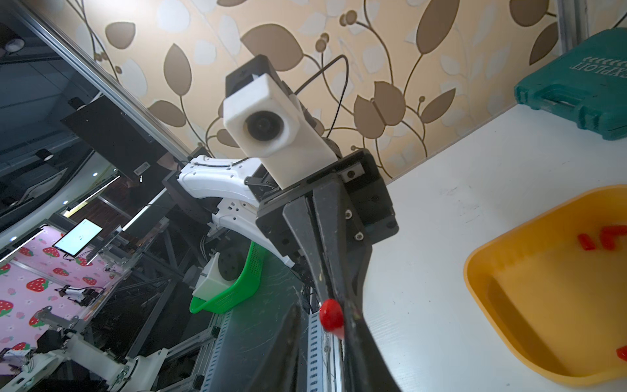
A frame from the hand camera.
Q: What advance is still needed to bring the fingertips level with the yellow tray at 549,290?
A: Roughly 0.157 meters.
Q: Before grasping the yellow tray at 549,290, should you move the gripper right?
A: Yes.
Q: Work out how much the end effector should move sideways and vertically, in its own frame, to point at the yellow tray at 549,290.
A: Right by 0.323 meters, then down by 0.166 meters.
